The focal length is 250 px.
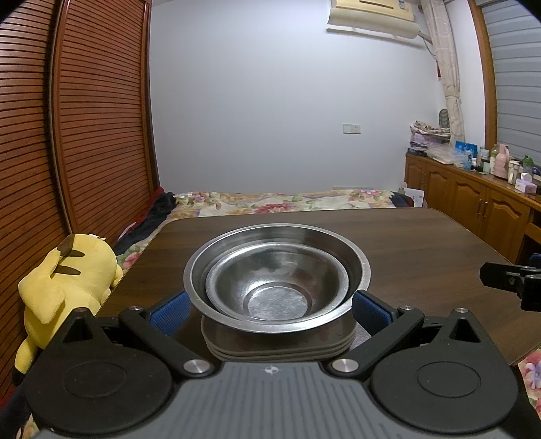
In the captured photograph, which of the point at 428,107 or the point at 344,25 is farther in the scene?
the point at 428,107

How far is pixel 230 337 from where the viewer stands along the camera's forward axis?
0.562ft

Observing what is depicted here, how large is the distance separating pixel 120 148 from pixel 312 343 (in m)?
1.184

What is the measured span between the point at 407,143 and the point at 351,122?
0.617 meters

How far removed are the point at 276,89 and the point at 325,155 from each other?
736 mm

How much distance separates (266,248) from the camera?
0.885 ft

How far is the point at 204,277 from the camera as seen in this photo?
0.754 feet

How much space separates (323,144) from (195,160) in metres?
1.165

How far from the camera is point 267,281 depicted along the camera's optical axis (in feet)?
0.857

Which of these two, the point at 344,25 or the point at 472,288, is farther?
the point at 344,25

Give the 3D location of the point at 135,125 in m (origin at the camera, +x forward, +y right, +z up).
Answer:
(1.070, -0.713, 0.566)

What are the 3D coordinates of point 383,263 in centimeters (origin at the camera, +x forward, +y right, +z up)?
(35.3, 16.6, -4.2)

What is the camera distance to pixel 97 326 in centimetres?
7.3

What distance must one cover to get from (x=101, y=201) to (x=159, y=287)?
2.573ft

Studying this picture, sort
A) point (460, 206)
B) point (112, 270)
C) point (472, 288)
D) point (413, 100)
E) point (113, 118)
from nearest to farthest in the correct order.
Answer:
point (472, 288), point (112, 270), point (113, 118), point (460, 206), point (413, 100)

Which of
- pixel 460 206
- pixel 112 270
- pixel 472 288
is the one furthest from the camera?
pixel 460 206

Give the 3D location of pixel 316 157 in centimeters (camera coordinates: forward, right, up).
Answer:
(217.3, 38.9, 70.3)

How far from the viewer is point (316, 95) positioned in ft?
6.362

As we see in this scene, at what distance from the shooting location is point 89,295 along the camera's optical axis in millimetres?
524

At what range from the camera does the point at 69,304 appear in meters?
0.447

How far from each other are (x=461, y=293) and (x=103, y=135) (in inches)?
47.90

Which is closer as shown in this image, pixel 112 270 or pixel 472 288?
pixel 472 288

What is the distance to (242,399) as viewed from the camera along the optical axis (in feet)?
0.162
